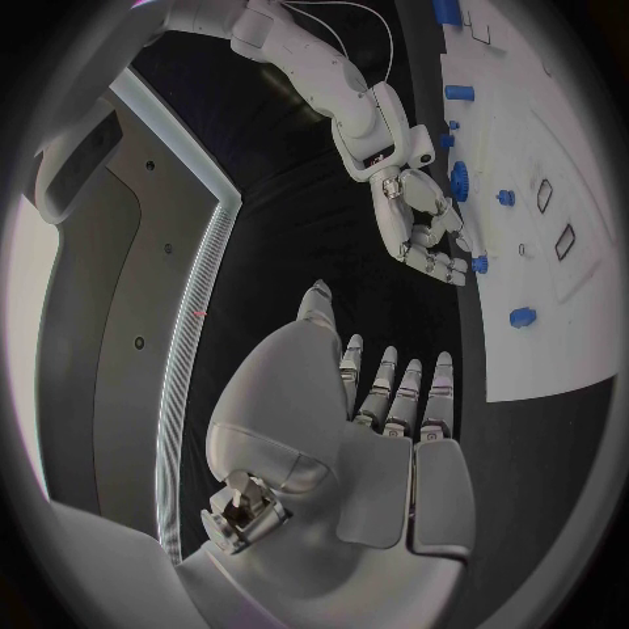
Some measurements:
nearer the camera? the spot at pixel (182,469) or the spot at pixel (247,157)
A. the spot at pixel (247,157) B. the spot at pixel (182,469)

B

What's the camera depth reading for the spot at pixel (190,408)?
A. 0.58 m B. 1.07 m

B

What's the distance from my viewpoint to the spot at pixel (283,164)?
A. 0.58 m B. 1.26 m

B

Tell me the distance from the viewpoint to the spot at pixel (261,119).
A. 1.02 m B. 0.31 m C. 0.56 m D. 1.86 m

A

